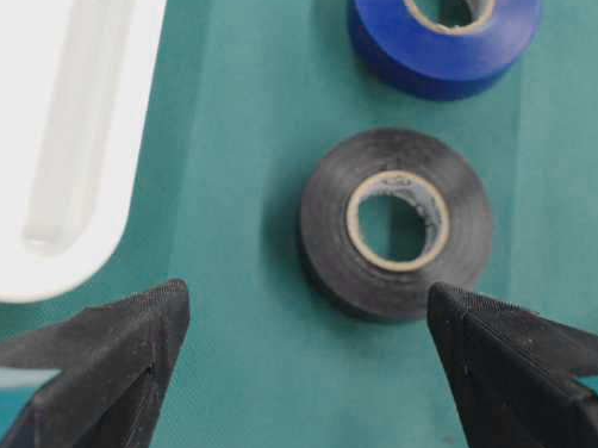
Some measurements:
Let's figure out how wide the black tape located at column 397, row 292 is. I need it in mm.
About 70 millimeters

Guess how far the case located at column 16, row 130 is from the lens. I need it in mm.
About 276 millimeters

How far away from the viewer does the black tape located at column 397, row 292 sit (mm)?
About 264 millimeters

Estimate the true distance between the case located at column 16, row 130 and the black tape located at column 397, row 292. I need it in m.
About 0.150 meters

